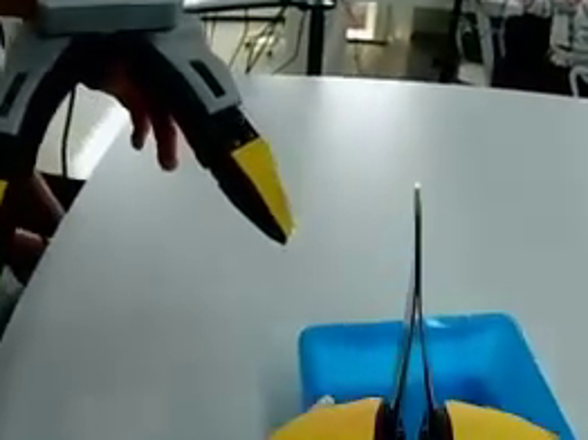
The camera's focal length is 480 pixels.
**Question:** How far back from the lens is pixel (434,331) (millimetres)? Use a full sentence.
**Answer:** The range from the camera to pixel (434,331) is 249 millimeters.

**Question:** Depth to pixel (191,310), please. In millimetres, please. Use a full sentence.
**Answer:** The depth of pixel (191,310) is 327 millimeters.

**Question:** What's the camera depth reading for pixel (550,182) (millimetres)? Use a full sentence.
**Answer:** From the look of it, pixel (550,182) is 479 millimeters from the camera.

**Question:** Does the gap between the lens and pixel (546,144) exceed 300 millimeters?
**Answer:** Yep.

